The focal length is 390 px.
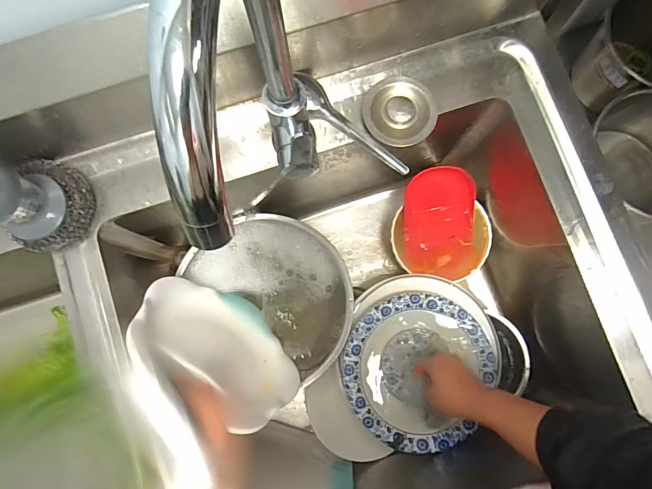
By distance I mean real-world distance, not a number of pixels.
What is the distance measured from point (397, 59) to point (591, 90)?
0.33 metres

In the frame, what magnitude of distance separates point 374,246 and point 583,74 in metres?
0.40

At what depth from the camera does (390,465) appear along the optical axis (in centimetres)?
54.0

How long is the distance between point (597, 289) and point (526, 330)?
0.738 feet

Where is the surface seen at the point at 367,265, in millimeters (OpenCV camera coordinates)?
(73, 37, 678)

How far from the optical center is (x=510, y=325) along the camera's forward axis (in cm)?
59.7

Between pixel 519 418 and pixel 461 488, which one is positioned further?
pixel 461 488

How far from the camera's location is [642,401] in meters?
0.40

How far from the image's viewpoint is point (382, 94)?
449mm

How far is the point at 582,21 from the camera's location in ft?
1.98

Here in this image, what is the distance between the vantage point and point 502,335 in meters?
0.61

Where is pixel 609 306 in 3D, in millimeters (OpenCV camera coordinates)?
(308, 68, 416)

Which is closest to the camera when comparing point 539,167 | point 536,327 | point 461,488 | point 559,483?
point 559,483

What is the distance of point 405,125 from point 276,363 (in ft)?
1.16

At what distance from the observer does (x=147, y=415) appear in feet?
1.33

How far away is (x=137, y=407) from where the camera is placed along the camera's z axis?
0.41 metres

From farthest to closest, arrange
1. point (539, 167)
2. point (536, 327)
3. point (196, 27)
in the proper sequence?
point (536, 327)
point (539, 167)
point (196, 27)

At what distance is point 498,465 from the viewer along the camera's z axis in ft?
1.67

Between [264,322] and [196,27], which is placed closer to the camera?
[196,27]

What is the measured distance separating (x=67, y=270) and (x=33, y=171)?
0.11 meters

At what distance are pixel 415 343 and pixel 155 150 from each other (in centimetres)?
43.3

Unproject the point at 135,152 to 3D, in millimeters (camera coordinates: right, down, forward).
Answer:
(-213, -103, 446)

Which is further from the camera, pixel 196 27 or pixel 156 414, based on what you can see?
pixel 156 414
